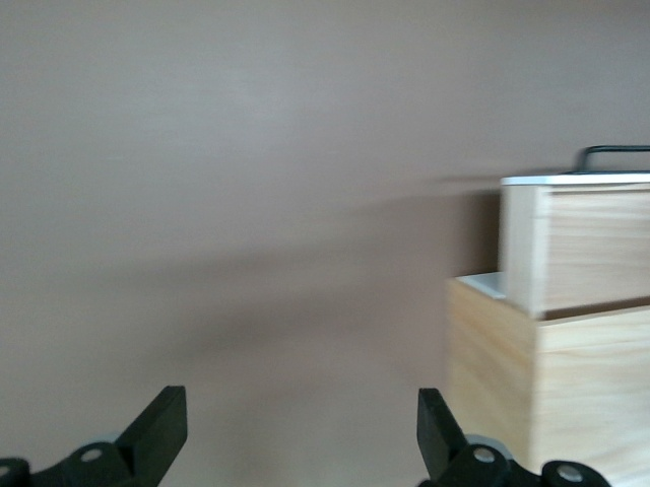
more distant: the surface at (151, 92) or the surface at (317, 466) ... The surface at (317, 466)
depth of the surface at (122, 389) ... 548 millimeters
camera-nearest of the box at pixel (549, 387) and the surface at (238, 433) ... The box at pixel (549, 387)
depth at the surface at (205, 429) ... 587 millimeters
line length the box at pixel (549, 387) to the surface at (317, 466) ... 389 millimeters
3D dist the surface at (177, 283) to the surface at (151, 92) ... 245 millimeters
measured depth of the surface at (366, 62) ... 525 millimeters
